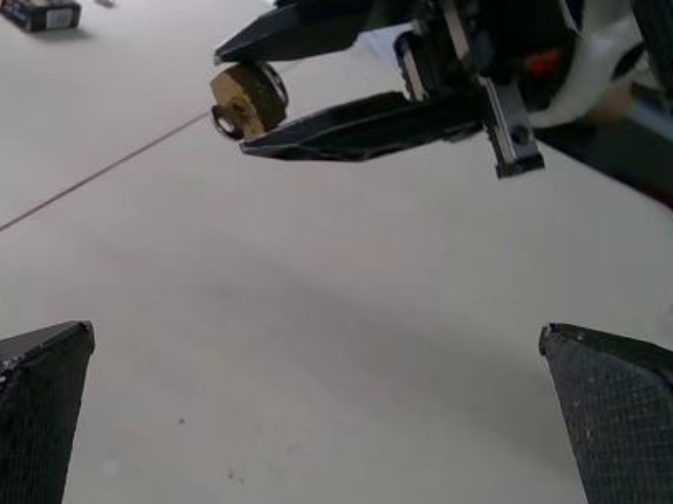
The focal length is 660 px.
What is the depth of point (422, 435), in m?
0.273
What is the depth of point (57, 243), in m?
0.286
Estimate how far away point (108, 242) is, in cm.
29.9
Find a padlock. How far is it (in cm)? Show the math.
Pixel: (247, 95)
Edges: (247, 62), (252, 137)
Size in the image = √((252 - 247)² + (137 - 62)²) = 75 px
Actual size ≈ 2.5 cm
Distance from the camera = focal length × actual size / size in the image = 660 × 2.5 / 75 = 22.0 cm
